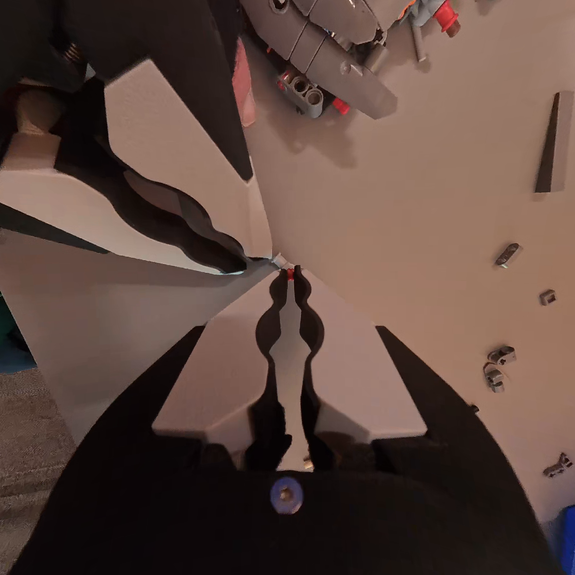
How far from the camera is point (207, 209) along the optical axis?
0.336 feet

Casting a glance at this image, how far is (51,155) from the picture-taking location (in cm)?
8.2

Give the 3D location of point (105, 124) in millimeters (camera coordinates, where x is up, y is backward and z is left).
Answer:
(40, -72, 45)

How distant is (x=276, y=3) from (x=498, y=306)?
198 mm

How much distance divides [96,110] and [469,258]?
190 mm

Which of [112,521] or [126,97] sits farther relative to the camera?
[126,97]

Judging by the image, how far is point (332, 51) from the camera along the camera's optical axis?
0.113m

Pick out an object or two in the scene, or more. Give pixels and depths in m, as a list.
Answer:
- part-built grey model [318,26]: 0.110 m
- dark wedge [552,143]: 0.151 m
- white table [391,216]: 0.163 m

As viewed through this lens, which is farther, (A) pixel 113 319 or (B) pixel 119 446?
(A) pixel 113 319

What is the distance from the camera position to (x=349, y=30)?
10.5 cm

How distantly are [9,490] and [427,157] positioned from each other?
69.17 inches

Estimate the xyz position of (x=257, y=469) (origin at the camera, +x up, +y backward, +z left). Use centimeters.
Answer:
(-12.8, -19.3, 2.1)

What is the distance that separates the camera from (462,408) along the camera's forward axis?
0.221 feet

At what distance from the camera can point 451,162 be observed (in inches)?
6.15

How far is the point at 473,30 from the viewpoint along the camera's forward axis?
0.140 m

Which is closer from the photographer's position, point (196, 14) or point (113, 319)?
point (196, 14)

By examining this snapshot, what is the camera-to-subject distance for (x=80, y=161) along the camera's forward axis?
86mm

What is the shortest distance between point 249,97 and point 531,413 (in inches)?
11.12
